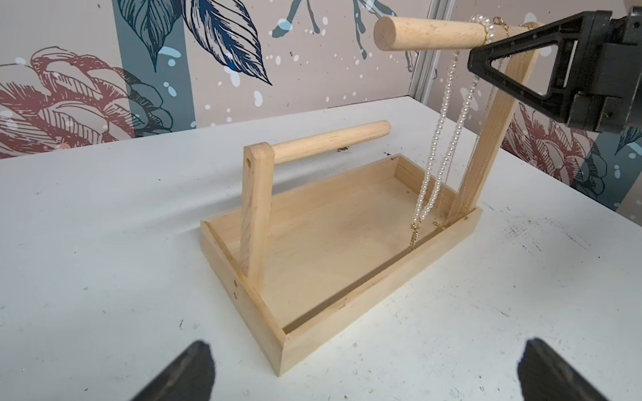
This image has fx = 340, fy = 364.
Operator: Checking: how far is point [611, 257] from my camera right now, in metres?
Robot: I'd estimate 0.437 metres.
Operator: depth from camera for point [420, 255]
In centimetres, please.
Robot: Roughly 35.9 centimetres.
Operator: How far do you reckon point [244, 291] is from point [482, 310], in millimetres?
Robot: Approximately 241 millimetres.
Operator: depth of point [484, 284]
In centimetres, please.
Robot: That's 37.6 centimetres.
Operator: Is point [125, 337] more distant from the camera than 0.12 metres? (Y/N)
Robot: Y
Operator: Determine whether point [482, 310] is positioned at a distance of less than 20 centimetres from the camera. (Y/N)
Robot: N
